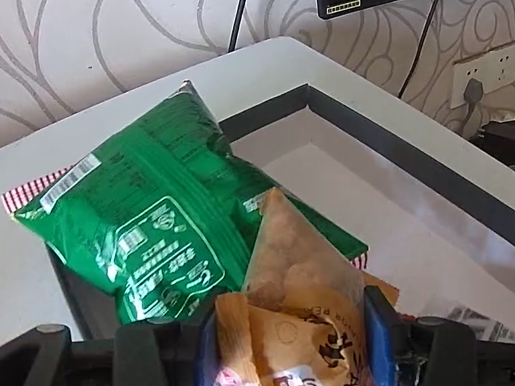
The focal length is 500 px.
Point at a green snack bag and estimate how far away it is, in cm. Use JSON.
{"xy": [154, 218], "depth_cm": 17.5}
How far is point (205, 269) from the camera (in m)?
0.177
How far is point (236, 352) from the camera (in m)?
0.118
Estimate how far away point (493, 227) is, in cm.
21.1
